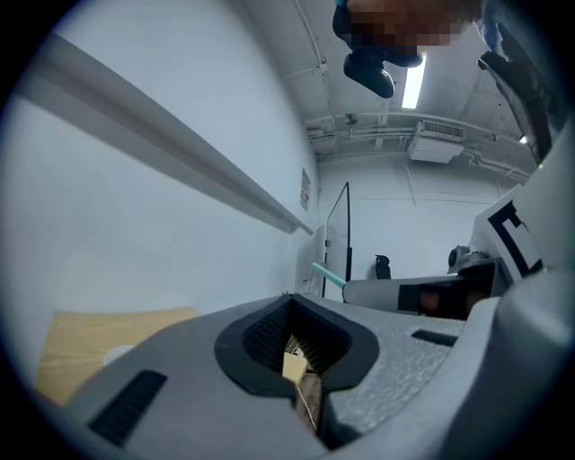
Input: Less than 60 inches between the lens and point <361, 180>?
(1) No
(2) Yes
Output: (1)
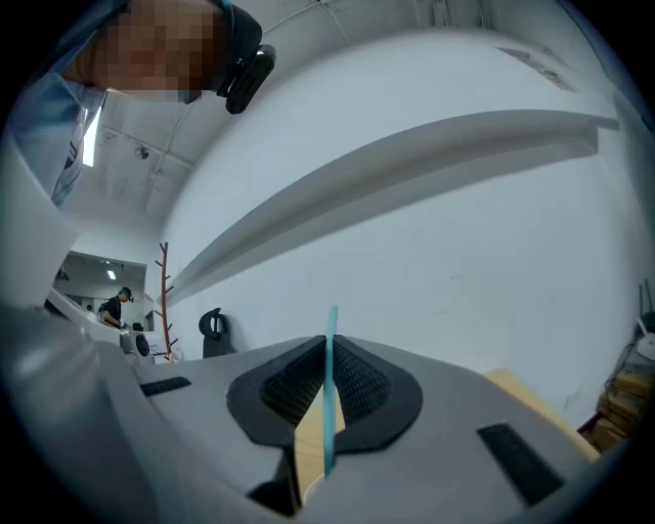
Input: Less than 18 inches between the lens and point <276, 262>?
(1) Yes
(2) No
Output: (2)
